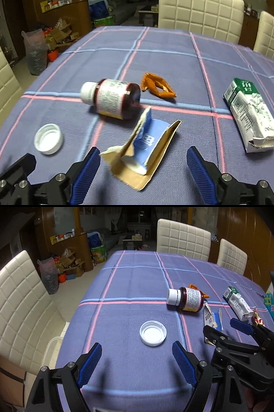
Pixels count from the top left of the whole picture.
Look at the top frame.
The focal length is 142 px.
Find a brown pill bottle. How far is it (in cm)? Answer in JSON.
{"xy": [113, 99], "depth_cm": 14.6}
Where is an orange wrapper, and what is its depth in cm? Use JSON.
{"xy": [158, 86], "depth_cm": 20.9}
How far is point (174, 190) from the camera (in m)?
0.121
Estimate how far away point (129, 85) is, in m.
0.151
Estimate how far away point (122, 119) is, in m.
0.176
